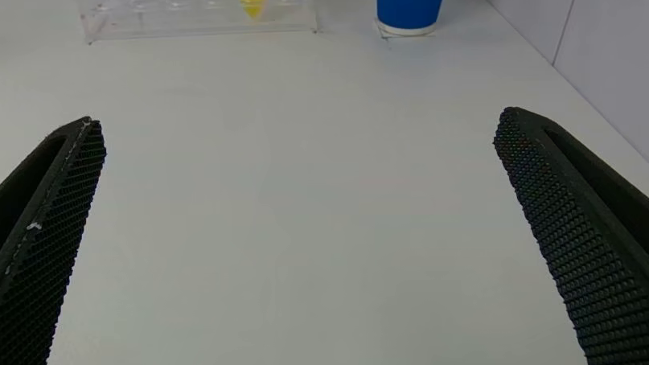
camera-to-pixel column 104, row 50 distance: 49 centimetres
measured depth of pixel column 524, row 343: 26 centimetres
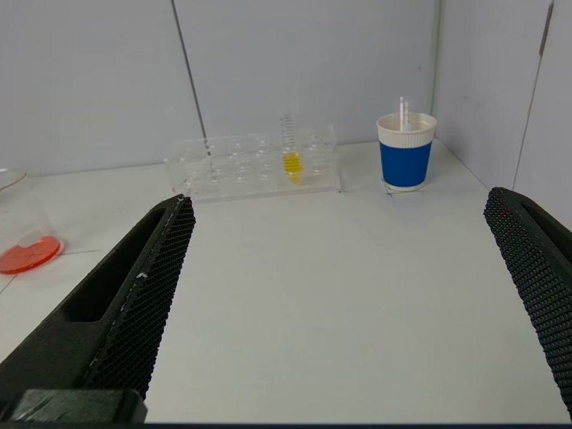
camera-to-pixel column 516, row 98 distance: 42 centimetres
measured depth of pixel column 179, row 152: 69 centimetres
